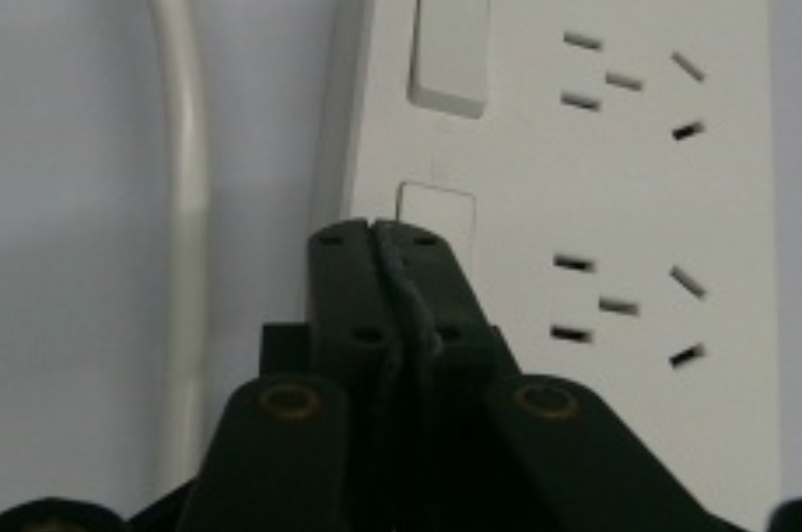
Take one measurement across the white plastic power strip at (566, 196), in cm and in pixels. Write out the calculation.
Real size ≈ 8.9 cm
Opposite edges: (316, 196), (772, 196)
Size in the image = 772 - 316 = 456 px
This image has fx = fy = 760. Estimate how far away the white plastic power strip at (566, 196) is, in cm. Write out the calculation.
Distance from the camera = focal length × real size / size in the image = 760 × 8.9 / 456 = 14.8 cm
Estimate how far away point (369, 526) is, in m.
0.082
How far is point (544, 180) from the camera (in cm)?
13.5
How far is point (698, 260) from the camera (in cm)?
13.9
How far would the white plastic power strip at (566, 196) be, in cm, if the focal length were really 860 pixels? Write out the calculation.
Distance from the camera = focal length × real size / size in the image = 860 × 8.9 / 456 = 16.8 cm
